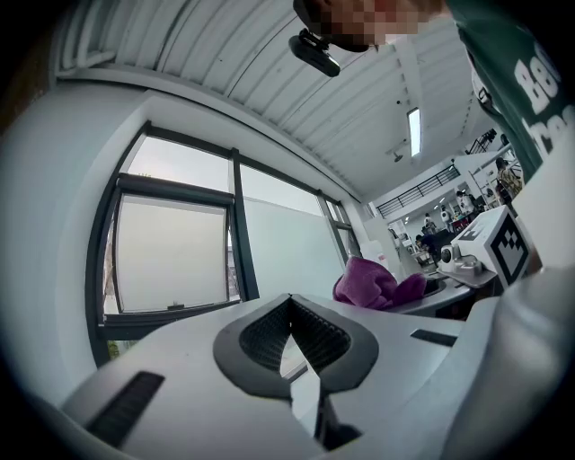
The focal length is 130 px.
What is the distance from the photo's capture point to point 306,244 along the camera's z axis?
1.616 metres

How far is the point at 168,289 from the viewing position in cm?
66.2

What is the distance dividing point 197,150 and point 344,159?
86.38 inches

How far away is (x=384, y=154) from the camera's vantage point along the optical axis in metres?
2.104

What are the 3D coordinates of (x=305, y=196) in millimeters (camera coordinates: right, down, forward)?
(263, -538, 2119)

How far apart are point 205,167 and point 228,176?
0.749 ft

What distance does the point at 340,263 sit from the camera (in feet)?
6.603

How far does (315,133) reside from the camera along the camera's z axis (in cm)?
158.5

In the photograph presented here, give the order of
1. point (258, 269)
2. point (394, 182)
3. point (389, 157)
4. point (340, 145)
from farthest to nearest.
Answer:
point (394, 182) → point (389, 157) → point (340, 145) → point (258, 269)

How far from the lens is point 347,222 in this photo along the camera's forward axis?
2800 millimetres

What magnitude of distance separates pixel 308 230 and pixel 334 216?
104.3 cm

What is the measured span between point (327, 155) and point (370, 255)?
64.26 inches

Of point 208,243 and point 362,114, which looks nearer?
point 208,243

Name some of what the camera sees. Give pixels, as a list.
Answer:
- purple cloth [376, 284]

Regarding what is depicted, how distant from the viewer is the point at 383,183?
10.121 feet

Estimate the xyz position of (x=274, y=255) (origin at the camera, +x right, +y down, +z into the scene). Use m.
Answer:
(-0.127, 0.232, 1.208)

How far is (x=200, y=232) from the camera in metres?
0.899

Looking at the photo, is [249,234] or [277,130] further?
[277,130]
